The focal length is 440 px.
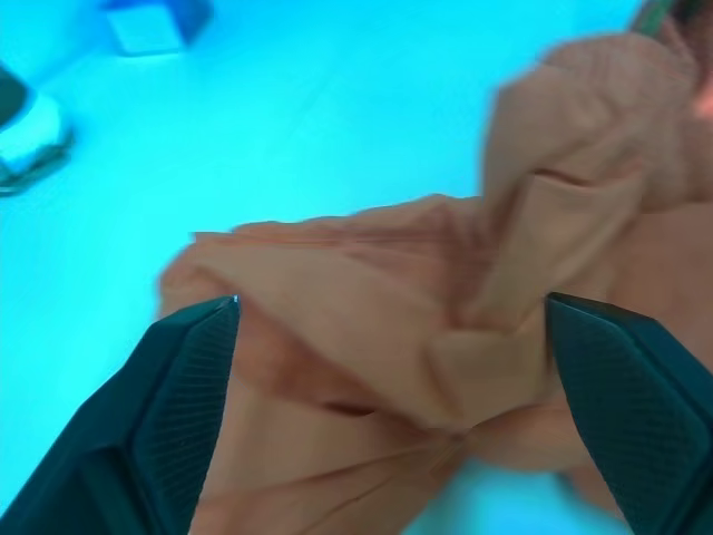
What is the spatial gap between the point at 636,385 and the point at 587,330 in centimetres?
1.7

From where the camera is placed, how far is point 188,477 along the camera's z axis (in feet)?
0.237

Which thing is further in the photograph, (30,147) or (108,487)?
(30,147)

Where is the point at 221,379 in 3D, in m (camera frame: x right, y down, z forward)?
(-0.028, 0.023, 0.091)

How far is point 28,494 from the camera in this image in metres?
0.053

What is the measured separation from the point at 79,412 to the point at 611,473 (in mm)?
88

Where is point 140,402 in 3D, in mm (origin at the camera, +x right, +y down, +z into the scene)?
(-30, 19, 62)

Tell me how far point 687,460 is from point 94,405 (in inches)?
3.31

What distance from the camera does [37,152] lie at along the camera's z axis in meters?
0.399

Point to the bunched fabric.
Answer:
(446, 334)

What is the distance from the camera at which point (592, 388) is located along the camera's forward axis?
0.277 ft

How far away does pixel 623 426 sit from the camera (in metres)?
0.074

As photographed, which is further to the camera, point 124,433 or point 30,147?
point 30,147

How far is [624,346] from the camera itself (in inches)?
2.91

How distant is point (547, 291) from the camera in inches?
4.44

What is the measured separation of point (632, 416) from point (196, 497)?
0.075m

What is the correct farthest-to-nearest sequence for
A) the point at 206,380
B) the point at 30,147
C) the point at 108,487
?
1. the point at 30,147
2. the point at 206,380
3. the point at 108,487

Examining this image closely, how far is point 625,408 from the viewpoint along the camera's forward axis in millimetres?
74
